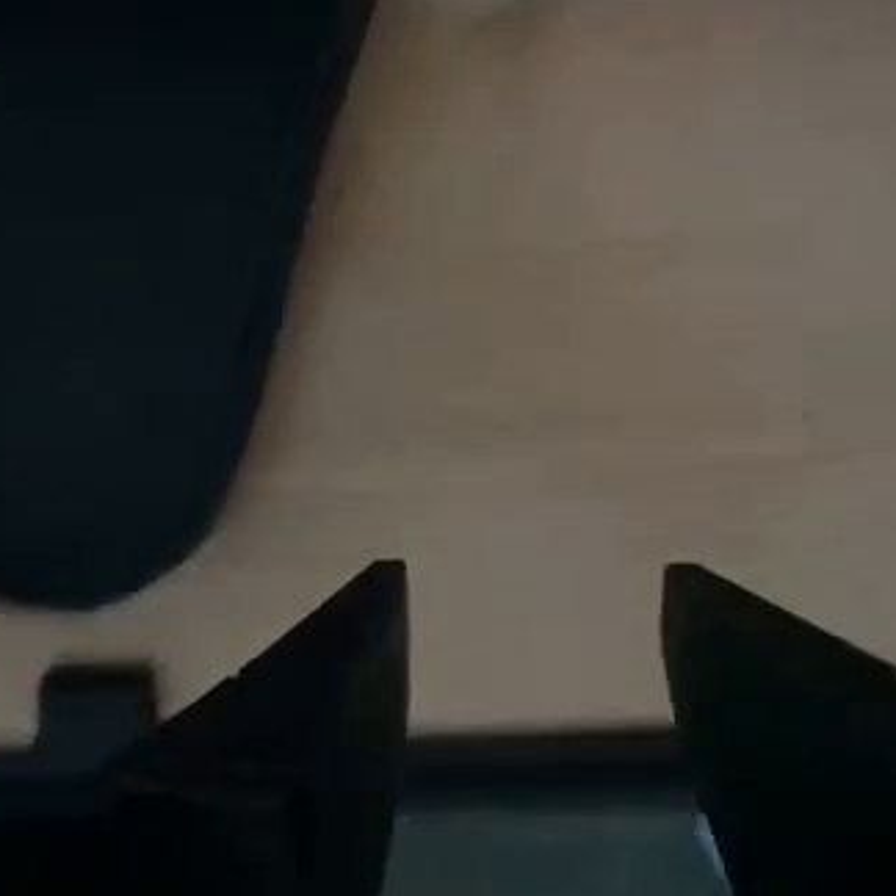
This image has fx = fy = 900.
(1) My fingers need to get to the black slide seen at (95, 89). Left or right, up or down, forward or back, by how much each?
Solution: Left: 0.084 m, up: 0.064 m, forward: 0.099 m
